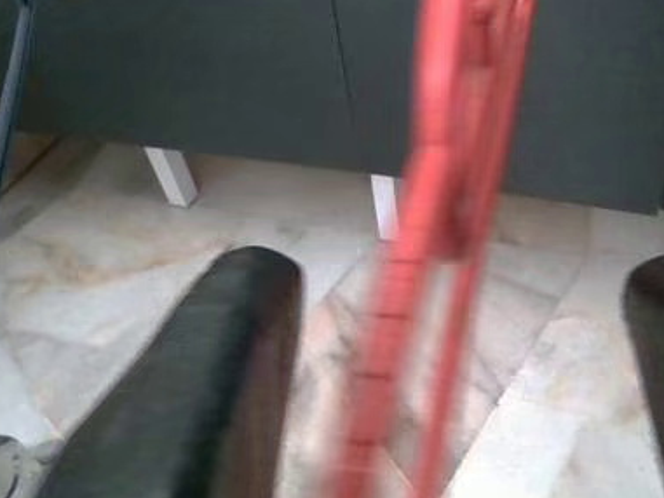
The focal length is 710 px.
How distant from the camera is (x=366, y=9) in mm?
738

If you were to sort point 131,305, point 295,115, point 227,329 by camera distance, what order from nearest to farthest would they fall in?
point 227,329
point 295,115
point 131,305

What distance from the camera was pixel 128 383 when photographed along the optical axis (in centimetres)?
7.4

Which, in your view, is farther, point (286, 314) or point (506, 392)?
point (506, 392)

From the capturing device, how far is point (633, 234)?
1026 mm

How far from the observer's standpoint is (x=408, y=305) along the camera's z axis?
0.079 metres

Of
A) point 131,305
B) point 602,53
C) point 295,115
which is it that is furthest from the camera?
point 131,305

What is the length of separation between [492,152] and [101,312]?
3.561ft

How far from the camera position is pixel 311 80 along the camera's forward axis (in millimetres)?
837

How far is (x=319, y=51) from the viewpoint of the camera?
80.3 cm

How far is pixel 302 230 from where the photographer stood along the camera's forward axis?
1.153m

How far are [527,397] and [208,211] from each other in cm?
62.4

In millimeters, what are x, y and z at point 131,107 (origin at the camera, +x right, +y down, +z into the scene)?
(-267, -193, 981)

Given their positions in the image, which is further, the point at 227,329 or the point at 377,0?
the point at 377,0

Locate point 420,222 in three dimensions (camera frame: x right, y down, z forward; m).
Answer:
(0.011, -0.003, 0.087)

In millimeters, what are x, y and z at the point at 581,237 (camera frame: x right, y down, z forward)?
(380, -18, 1038)

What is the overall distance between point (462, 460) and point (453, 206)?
0.808m

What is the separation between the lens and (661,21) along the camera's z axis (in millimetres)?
621

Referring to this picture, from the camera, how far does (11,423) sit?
99.9 cm

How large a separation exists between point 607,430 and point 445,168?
840 millimetres

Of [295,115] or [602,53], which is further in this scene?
[295,115]

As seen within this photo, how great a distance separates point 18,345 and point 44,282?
12.1 centimetres

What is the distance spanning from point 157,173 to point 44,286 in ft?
0.820
